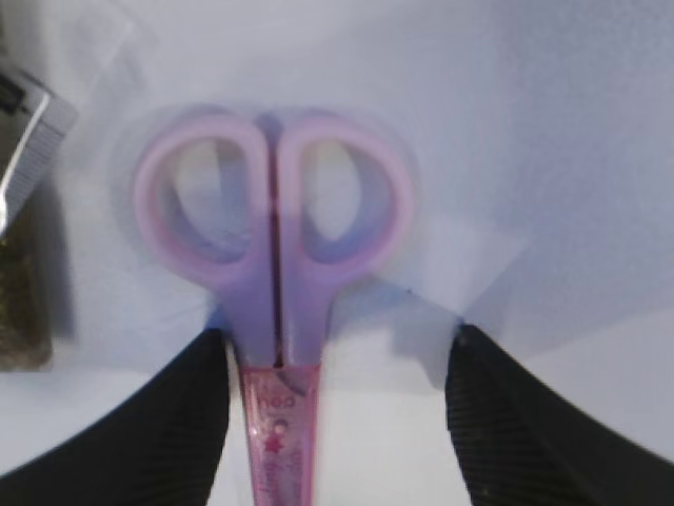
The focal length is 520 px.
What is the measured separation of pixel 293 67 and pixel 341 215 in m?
0.03

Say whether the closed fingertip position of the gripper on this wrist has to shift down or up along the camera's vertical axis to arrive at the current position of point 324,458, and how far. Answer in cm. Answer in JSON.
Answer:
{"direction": "down", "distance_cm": 3.3}

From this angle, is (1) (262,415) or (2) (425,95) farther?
(1) (262,415)

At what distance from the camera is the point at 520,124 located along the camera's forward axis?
0.325 feet

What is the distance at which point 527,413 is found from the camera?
81 mm

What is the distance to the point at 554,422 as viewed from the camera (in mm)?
79

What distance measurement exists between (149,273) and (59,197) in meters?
0.02

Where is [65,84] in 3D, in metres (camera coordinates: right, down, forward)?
(-0.049, -0.027, 0.094)

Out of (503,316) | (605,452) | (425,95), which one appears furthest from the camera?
(503,316)

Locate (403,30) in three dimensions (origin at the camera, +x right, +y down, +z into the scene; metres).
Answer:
(0.011, -0.036, 0.091)

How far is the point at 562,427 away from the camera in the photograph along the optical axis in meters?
0.08

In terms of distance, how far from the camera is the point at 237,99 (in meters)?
0.10

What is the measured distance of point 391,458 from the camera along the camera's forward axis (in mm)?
135

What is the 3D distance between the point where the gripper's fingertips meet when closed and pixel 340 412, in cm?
2.0

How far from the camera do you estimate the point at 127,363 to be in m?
0.12

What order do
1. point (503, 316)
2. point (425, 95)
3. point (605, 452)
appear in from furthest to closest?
point (503, 316) > point (425, 95) > point (605, 452)

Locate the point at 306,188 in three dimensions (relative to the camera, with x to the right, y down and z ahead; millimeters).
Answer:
(-6, -9, 103)

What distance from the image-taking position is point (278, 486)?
12.9 cm

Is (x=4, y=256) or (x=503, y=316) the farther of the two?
(x=503, y=316)

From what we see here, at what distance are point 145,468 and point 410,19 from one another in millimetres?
82

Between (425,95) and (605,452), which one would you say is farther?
(425,95)

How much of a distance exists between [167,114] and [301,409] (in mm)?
71

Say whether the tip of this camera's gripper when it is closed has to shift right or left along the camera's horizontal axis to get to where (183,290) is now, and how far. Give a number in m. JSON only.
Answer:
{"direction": "left", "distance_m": 0.033}

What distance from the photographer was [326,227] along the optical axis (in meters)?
0.11

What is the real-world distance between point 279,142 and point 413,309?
4.8 centimetres

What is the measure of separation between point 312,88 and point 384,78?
13mm

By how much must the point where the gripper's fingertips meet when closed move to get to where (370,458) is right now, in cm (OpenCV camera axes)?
(0.9, 3.3, 1.4)
